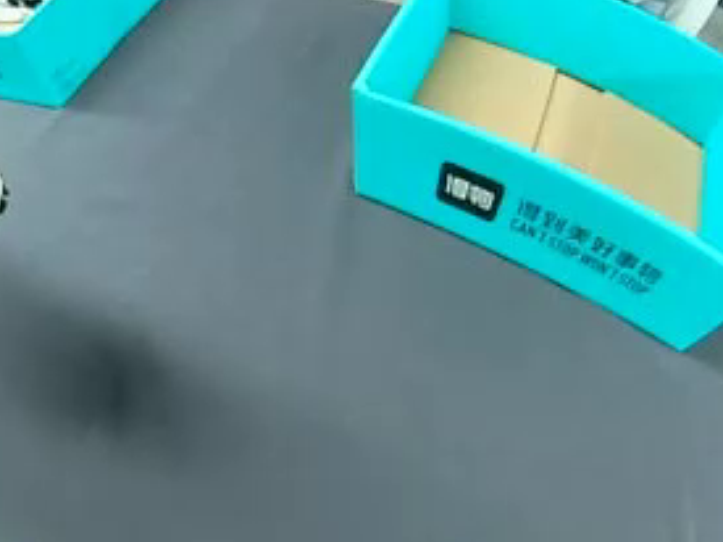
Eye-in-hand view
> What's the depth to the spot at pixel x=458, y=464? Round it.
43 centimeters
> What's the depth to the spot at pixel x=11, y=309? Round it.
49 centimeters
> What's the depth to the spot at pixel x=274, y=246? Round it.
52 centimeters
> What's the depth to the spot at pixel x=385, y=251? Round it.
52 centimeters
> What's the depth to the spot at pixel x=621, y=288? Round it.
46 centimeters
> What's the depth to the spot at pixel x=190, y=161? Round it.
57 centimeters
